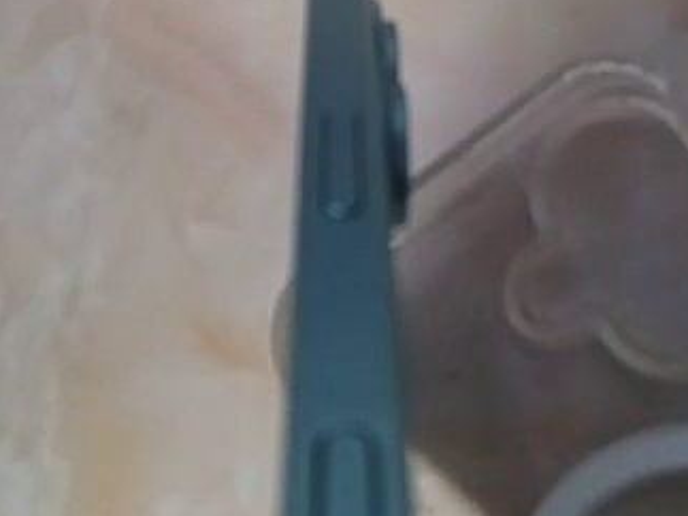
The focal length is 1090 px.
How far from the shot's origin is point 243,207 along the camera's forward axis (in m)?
0.194

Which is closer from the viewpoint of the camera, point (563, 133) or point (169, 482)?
point (563, 133)

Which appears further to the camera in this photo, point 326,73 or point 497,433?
point 497,433

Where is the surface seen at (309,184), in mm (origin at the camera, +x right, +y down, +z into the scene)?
(-3, -6, 94)

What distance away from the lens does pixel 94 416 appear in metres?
0.201

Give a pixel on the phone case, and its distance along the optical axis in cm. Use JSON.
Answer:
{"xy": [657, 350], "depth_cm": 15.1}

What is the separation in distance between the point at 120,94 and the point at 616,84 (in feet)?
0.339

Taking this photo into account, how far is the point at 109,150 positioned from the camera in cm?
21.5

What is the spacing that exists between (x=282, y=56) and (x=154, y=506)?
8.4 cm

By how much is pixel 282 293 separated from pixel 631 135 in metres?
0.065

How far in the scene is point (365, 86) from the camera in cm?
10.4

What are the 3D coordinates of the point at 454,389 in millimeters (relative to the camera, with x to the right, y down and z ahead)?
(17, 20, 165)

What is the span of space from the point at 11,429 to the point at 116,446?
0.094ft

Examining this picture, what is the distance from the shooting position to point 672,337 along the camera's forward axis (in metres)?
0.150

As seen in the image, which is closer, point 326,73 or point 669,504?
point 326,73

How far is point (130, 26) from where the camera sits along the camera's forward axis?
0.220m

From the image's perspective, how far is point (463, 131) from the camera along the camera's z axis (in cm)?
17.4

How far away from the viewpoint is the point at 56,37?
0.231 metres
